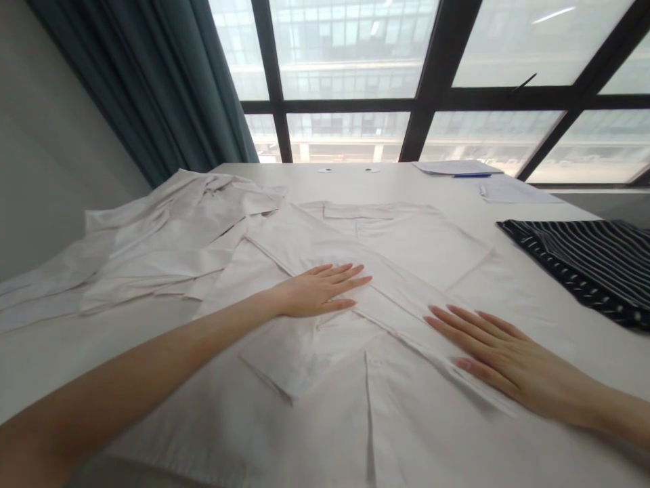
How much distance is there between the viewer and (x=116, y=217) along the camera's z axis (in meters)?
0.468

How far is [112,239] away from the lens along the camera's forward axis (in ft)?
1.341

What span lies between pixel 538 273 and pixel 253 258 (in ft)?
1.652

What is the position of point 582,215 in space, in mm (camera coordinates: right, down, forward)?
(624, -91, 507)

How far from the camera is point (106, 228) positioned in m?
0.436

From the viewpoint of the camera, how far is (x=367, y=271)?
37.3cm

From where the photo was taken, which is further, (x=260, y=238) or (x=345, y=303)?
(x=260, y=238)

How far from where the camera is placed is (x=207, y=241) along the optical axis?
0.401 metres

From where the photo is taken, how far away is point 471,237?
0.455 m

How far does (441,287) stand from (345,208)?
35.3 centimetres

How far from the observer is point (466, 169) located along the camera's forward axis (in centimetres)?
85.1

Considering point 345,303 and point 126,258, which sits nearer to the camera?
point 345,303

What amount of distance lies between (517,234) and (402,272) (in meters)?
0.311

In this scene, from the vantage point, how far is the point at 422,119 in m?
1.171

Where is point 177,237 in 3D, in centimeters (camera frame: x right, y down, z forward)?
(-28.5, -1.5, 40.9)

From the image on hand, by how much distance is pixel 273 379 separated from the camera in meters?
0.232

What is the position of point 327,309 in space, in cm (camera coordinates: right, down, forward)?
(0.3, 12.3, 30.1)

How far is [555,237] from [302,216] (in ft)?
1.799

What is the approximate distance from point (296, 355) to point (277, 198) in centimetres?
50.9

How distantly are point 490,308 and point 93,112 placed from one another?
1.665 metres

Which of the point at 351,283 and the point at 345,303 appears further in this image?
the point at 351,283
